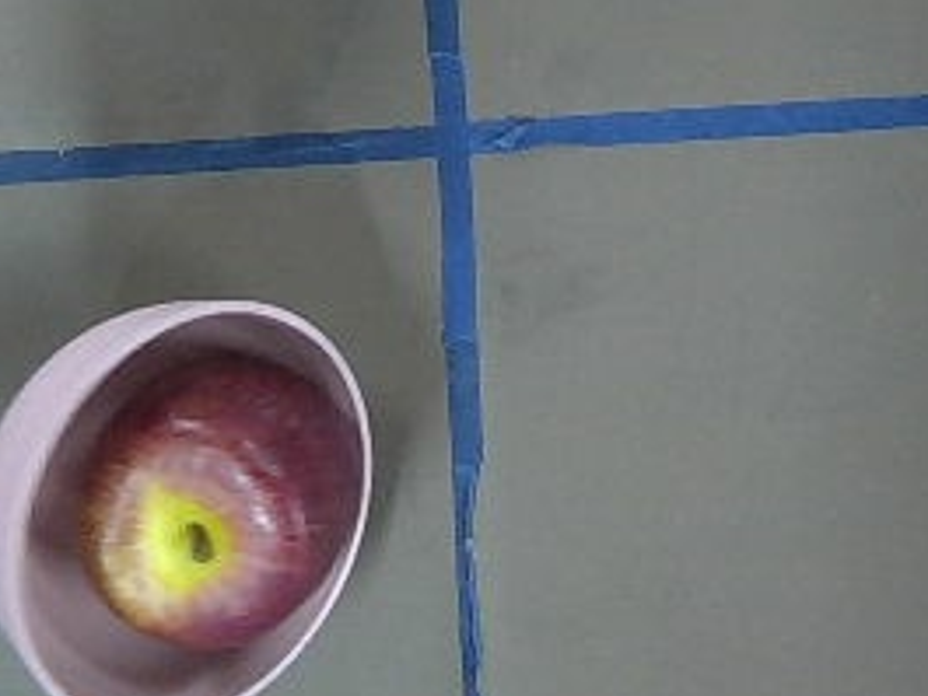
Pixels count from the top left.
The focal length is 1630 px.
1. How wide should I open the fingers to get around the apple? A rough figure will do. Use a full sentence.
Measured across, the apple comes to 3 in.
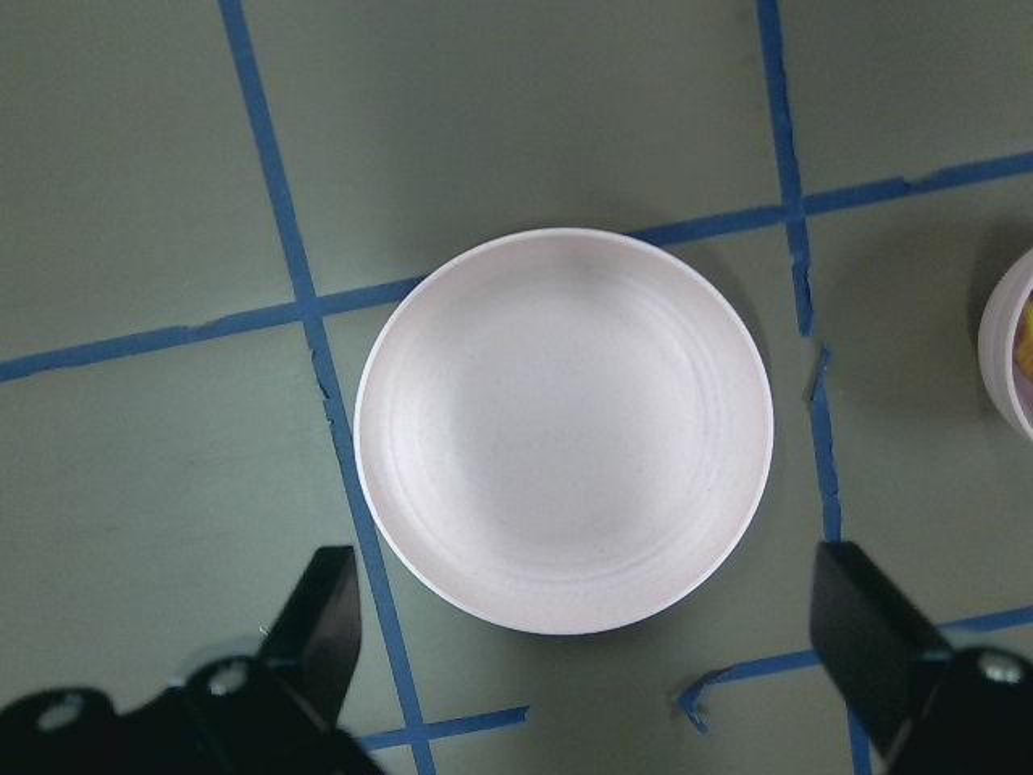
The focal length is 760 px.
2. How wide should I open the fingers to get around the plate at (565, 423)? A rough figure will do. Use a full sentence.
Measured across, the plate at (565, 423) comes to 8 in.
